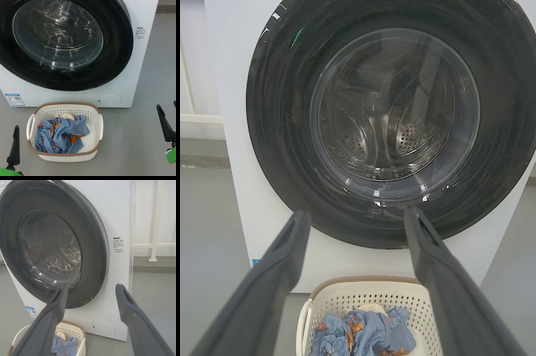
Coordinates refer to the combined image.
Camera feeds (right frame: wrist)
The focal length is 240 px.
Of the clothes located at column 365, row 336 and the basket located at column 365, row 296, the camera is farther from the basket.
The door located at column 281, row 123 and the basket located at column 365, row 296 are 0.391 meters apart.
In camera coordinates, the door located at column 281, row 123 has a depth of 0.389 meters.
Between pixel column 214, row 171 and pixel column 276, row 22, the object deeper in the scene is pixel column 214, row 171.
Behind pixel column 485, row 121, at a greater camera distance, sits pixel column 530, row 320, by 0.205 meters.
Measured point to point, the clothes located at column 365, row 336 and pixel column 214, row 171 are 1.011 meters apart.
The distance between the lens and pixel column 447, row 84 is 0.393 meters.
